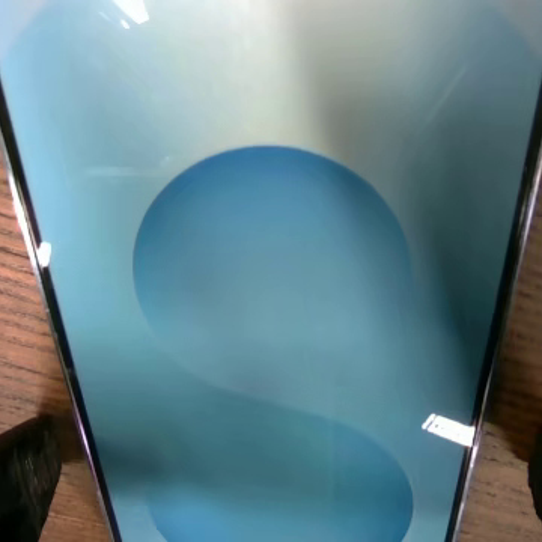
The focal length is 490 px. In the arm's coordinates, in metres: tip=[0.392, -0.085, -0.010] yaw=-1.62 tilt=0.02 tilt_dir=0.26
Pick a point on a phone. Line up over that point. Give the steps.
Phone: pixel (273, 151)
Going straight down, the gripper lands at: (296, 444)
Error right in the picture ~ -0.003 m
Error up in the picture ~ 0.058 m
Picture right, in the arm's axes = (cos(yaw), sin(yaw)) = (cos(-1.62), sin(-1.62)) = (-0.049, -0.999)
Picture up, in the arm's axes = (-sin(yaw), cos(yaw)) = (0.999, -0.049)
Move = error right * picture right + error up * picture up = -0.003 * (-0.049, -0.999) + 0.058 * (0.999, -0.049) = (0.058, 0.000) m
New position = tip + move = (0.392, -0.085) + (0.058, 0.000) = (0.450, -0.085) m
Distance to move = sqrt(0.058**2 + 0.000**2) = 0.058 m
Lined up already (within 0.02 m)? 0.058 >= 0.02, so no
